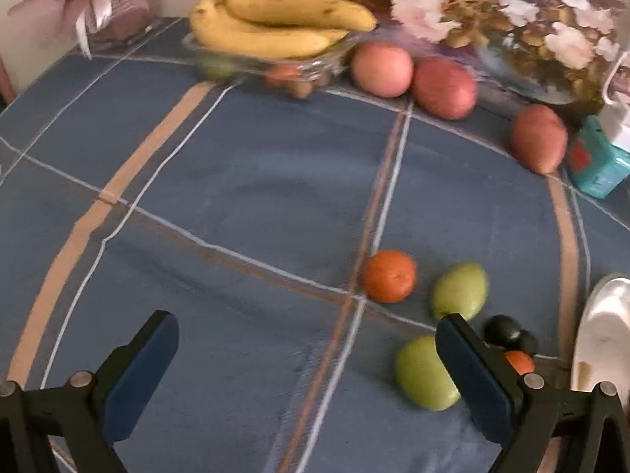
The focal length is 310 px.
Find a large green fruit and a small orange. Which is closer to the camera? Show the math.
Large green fruit: pixel (421, 373), depth ≈ 15.7 cm
Small orange: pixel (390, 273), depth ≈ 19.4 cm
Compare the depths: 15.7 < 19.4
Closer: large green fruit
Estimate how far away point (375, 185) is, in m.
0.263
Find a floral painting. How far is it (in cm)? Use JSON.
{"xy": [532, 15], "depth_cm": 23.6}
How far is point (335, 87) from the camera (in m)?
0.337
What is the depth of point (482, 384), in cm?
6.8
